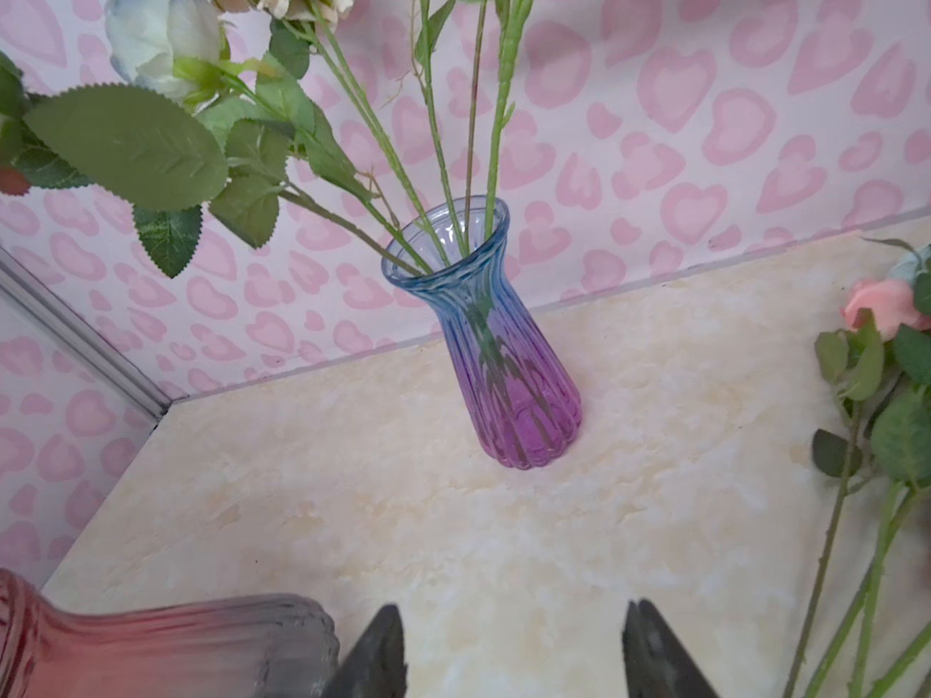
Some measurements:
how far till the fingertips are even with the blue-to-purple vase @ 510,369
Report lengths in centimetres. Roughly 28.4 cm.
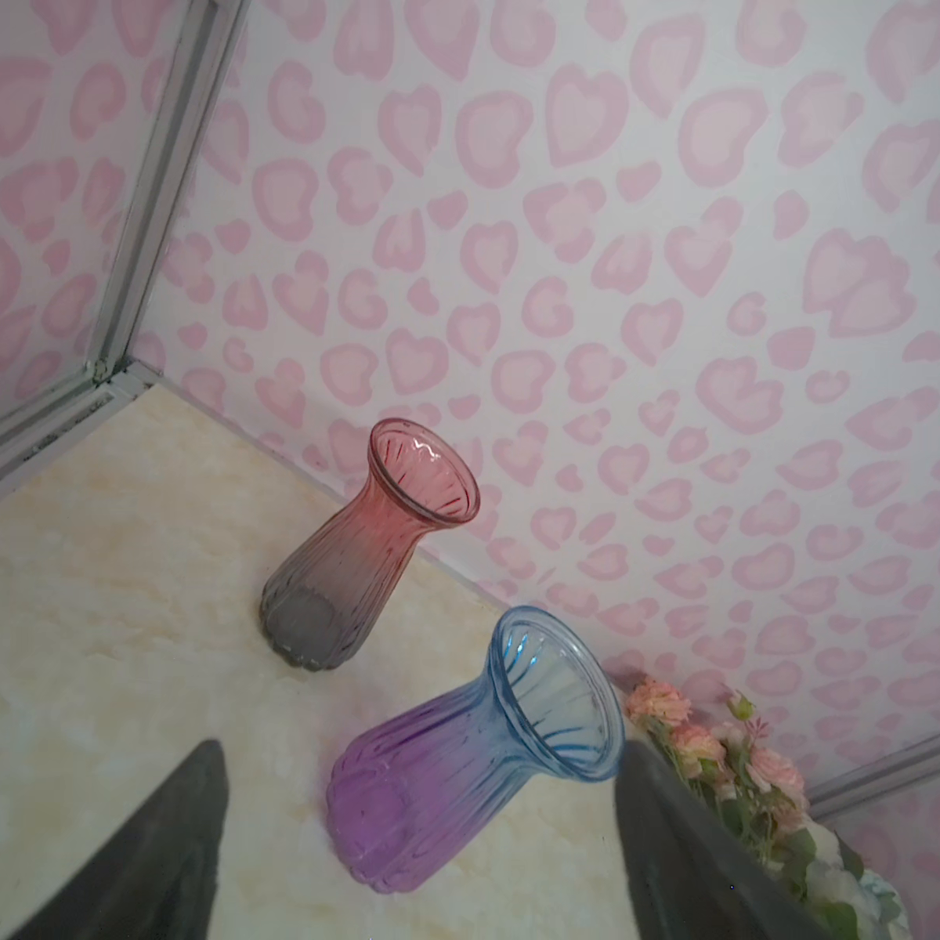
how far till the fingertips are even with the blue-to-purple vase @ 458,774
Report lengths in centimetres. Roughly 15.2 cm.
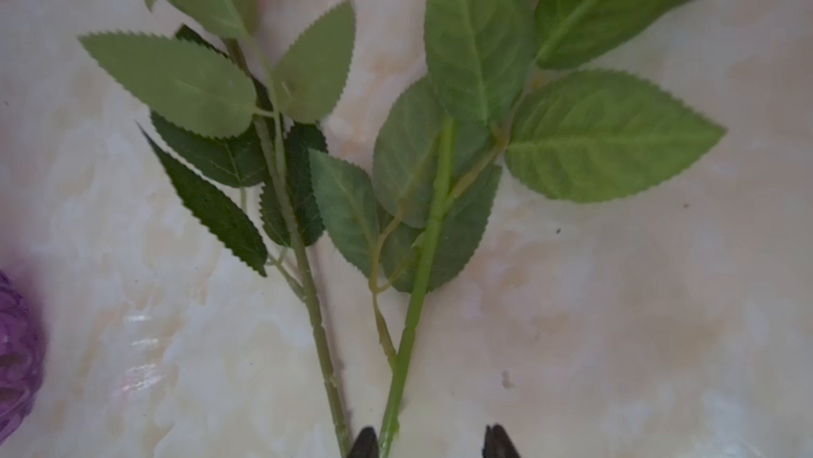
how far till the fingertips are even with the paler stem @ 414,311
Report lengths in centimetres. Roughly 3.9 cm.
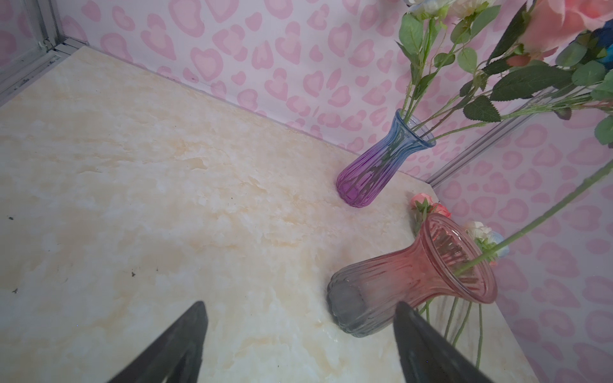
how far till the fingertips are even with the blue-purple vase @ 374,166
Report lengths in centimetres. Roughly 39.6 cm.
